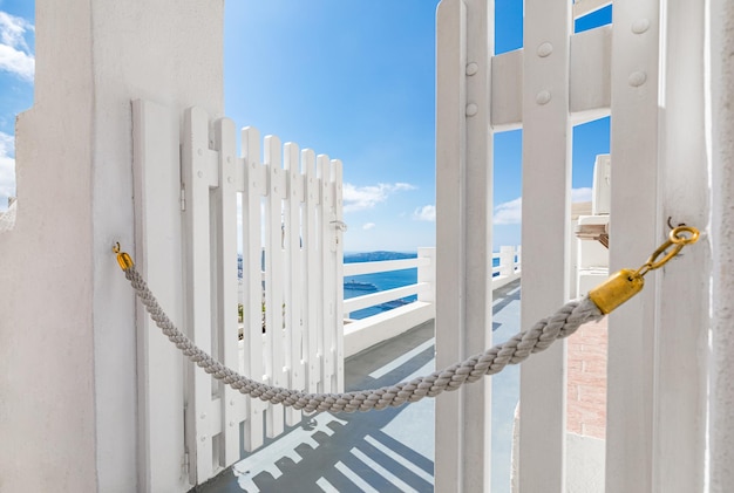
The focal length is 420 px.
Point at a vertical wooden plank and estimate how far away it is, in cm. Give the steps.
Pixel: (197, 283)
Edge pixels: (197, 108), (201, 480)
Size in pixels = √((201 − 197)² + (480 − 108)²) = 372 px
Actual size ≈ 113.8 cm
Depth = focal length × actual size ÷ size in pixels = 420 × 113.8 ÷ 372 = 128.5 cm
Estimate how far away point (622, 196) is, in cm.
77.9
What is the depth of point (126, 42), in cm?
114.7
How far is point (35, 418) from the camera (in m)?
1.218
